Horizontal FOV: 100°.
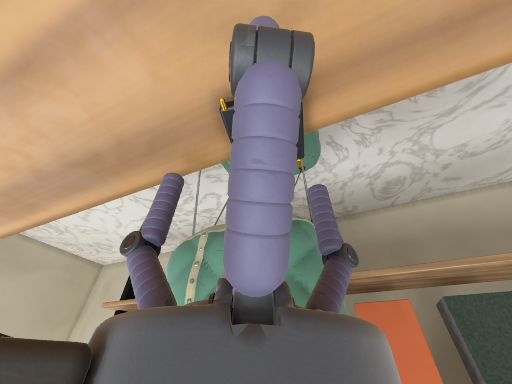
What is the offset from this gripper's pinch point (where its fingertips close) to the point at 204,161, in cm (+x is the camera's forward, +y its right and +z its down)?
(2.3, -3.4, 0.3)

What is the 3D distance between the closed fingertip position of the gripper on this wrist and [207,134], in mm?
30

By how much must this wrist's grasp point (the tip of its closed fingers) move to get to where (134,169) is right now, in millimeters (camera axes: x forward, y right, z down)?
(30, -87, 8)

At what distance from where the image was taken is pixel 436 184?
1319mm

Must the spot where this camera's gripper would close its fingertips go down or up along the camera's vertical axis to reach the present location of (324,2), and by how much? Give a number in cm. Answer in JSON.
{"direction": "up", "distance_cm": 5.1}

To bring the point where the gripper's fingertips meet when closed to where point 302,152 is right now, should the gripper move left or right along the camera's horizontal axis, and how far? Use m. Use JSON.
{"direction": "right", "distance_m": 0.032}

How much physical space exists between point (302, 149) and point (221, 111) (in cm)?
5.3

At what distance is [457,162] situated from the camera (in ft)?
3.866

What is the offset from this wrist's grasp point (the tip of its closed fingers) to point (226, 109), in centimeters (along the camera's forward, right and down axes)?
(-1.8, -1.2, -1.8)

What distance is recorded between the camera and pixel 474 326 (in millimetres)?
633

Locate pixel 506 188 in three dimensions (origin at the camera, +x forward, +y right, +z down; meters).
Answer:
(1.273, 1.492, -0.021)

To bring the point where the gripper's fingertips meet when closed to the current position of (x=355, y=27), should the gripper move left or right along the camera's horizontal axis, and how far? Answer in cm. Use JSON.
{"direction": "right", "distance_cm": 4.5}

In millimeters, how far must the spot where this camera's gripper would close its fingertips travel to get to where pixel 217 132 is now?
25

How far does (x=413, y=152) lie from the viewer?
1.129 m

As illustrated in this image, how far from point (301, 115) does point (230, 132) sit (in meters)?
0.041

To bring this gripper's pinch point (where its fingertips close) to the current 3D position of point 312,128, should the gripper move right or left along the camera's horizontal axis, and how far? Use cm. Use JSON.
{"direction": "right", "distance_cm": 3.8}

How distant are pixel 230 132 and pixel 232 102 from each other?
0.016 meters

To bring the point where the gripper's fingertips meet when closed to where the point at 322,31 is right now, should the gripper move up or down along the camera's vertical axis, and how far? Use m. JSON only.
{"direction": "up", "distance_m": 0.045}

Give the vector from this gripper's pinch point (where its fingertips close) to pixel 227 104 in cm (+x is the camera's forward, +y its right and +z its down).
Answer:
(-1.5, -1.2, -2.2)

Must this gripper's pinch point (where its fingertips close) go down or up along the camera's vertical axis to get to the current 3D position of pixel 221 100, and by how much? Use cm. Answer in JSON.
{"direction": "up", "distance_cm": 2.1}
